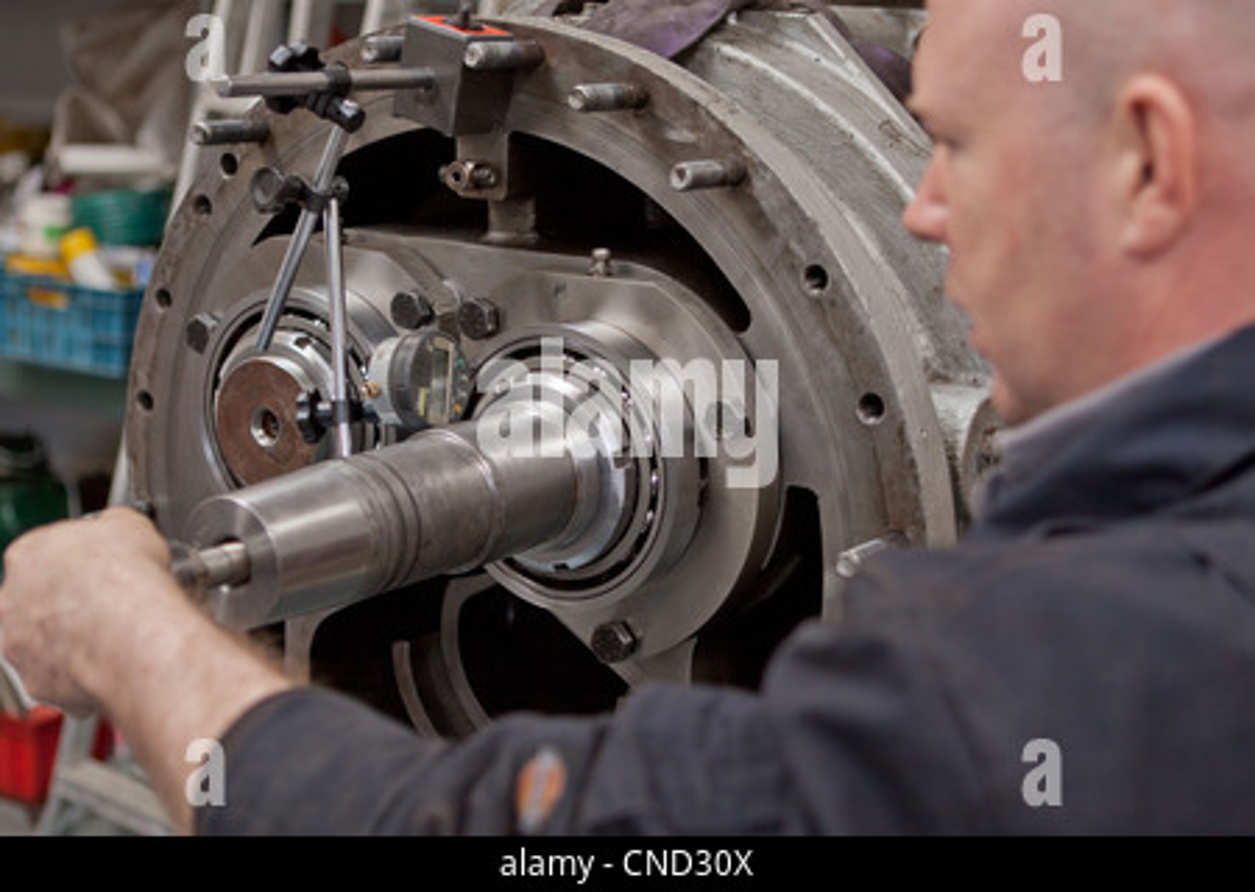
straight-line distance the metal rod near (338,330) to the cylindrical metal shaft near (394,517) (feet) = 0.5
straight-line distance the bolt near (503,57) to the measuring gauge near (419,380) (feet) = 0.7
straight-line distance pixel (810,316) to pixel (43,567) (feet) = 1.5
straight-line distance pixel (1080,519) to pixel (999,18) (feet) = 0.8
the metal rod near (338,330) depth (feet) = 4.9
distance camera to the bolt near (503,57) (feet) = 4.9
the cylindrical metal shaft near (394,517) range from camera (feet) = 4.6
